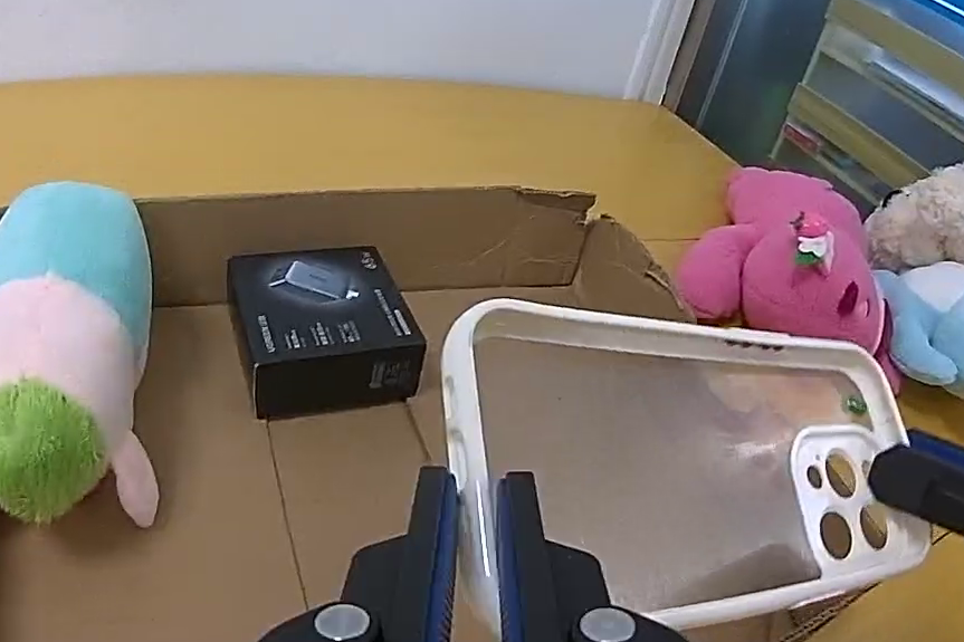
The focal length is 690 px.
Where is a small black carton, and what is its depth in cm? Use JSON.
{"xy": [327, 326], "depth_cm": 38.1}
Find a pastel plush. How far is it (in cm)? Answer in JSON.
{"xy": [49, 336], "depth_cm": 25.4}
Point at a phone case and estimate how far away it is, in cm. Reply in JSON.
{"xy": [641, 427], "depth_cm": 17.1}
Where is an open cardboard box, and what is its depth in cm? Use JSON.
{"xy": [363, 226], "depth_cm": 45.6}
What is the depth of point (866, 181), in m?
0.811
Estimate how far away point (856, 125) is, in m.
0.814
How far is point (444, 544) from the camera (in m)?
0.099
